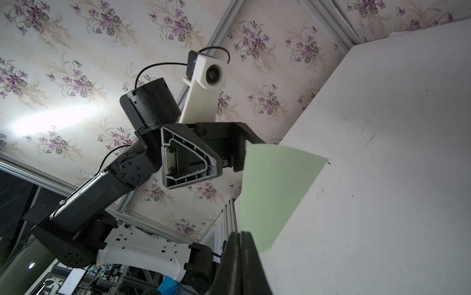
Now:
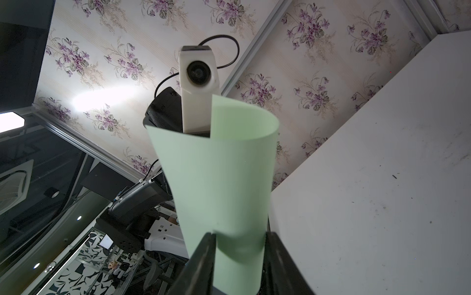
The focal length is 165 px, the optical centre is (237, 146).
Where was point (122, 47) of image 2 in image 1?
[67, 65]
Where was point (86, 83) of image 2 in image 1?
[25, 104]
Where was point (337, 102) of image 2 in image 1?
[286, 105]
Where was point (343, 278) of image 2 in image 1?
[295, 262]
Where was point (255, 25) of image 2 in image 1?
[203, 40]
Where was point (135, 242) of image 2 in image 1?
moved
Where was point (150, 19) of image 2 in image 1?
[96, 36]
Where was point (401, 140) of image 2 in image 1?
[333, 132]
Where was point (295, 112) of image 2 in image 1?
[251, 118]
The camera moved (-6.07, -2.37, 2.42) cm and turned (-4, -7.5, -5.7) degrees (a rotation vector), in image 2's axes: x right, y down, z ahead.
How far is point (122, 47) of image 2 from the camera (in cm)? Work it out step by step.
Match in image 1: (67, 65)
Lens distortion: small, but non-square pixels can throw off triangulation
Depth by eye ≈ 54.6 cm
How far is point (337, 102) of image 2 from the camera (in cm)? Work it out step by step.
Match in image 1: (286, 105)
Lens distortion: small
Without the rotation = (286, 105) rotated by (4, 7.5, 5.7) degrees = (317, 97)
Disparity in x = 317 - 337 = -20 px
Pixels from centre = 317 - 237 = 80 px
Depth = (focal length * move right - pixels from centre * move ahead) / disparity = (165 * (-6.07) - 80 * 2.42) / (-20) = (-1001.55 - 193.6) / (-20) = -1195.15 / (-20) = 59.8 cm
